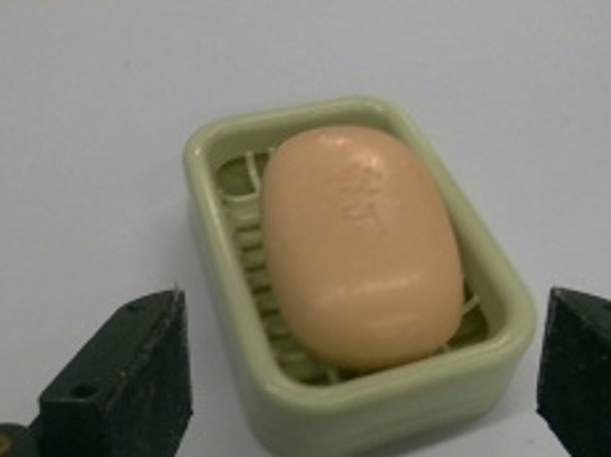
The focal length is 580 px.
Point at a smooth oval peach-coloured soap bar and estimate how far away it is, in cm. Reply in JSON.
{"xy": [355, 228], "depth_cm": 16.4}
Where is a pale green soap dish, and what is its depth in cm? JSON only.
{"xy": [326, 413], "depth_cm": 14.5}
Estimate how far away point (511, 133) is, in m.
0.258
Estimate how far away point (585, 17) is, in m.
0.321
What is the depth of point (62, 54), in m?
0.289
